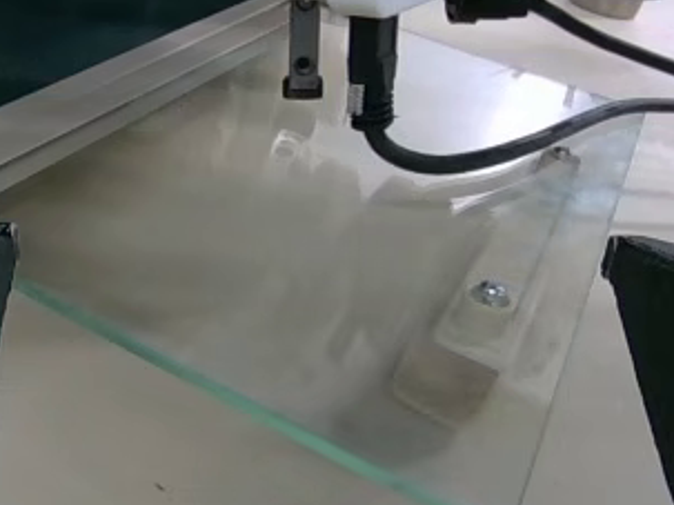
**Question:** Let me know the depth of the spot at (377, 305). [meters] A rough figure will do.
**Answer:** 0.27 meters.

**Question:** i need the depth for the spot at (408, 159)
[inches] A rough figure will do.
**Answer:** 13 inches.

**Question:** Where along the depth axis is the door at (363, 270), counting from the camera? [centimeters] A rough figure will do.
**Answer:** 28 centimeters.

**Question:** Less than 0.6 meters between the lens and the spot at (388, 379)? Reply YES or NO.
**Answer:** YES.

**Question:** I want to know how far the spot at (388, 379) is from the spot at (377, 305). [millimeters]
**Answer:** 32 millimeters.

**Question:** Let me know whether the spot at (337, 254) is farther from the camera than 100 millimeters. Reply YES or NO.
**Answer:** YES.

